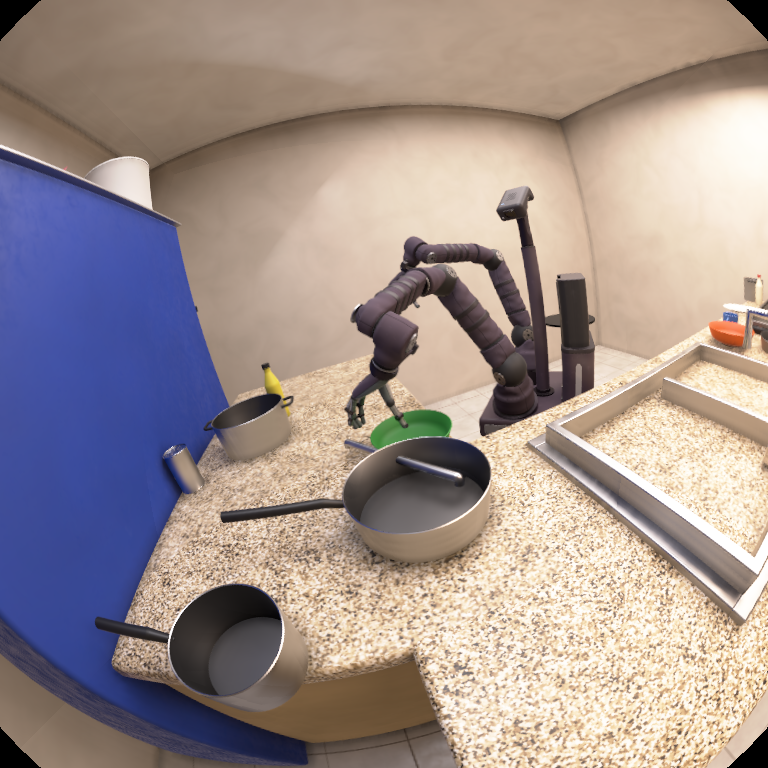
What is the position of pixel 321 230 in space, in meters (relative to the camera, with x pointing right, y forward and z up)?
(-0.528, 2.367, 1.296)

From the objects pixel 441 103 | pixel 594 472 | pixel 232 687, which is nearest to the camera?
pixel 232 687

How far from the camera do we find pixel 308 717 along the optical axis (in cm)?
40.6

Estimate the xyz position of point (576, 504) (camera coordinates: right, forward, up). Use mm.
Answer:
(334, 439, -209)

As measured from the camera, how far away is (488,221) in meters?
2.65

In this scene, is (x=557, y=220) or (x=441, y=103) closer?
(x=441, y=103)

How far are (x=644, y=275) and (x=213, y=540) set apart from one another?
12.944ft

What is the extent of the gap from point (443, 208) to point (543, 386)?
219.3cm

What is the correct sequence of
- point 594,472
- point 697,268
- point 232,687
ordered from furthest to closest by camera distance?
1. point 697,268
2. point 594,472
3. point 232,687

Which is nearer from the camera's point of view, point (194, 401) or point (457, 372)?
point (194, 401)

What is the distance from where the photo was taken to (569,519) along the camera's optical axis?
0.42 m

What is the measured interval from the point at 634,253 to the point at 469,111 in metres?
2.31

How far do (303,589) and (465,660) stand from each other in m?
0.28

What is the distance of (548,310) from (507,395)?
8.908ft

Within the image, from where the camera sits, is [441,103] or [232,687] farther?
[441,103]

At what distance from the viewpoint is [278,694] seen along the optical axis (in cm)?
21.8

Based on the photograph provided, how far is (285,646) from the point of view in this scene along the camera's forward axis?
0.827 feet

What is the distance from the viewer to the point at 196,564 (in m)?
0.48

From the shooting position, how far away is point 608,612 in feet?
0.80

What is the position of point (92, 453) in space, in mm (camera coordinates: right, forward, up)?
(-614, 437, -146)

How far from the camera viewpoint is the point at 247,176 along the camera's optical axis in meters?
2.07

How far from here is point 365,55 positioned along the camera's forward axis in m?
1.28

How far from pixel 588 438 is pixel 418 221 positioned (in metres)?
2.50
